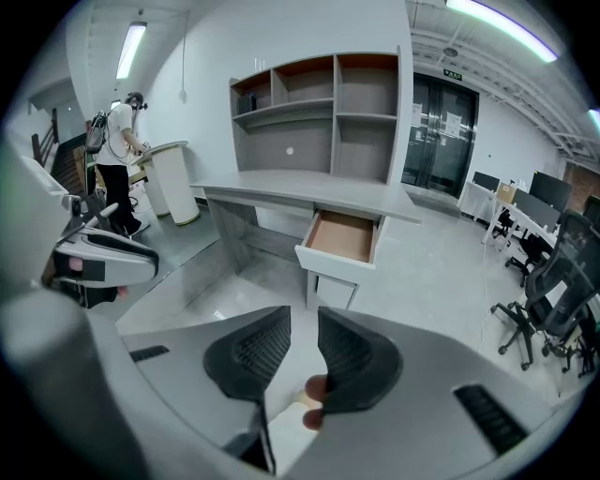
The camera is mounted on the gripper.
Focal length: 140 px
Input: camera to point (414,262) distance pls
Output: roughly 43.2 in
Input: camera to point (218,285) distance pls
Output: roughly 36.7 in
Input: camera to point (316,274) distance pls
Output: roughly 23.5 in
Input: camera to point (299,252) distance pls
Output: roughly 14.0 in
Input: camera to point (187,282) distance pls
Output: roughly 30.1 in
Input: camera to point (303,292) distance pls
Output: roughly 35.8 in
